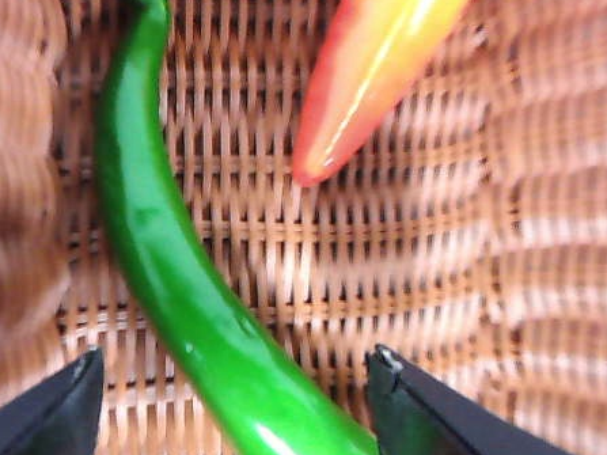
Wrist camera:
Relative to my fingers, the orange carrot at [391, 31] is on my right.
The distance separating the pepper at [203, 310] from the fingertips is 0.03m.
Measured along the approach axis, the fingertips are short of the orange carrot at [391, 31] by 0.06m.
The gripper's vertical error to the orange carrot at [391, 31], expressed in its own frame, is 0.07m up.
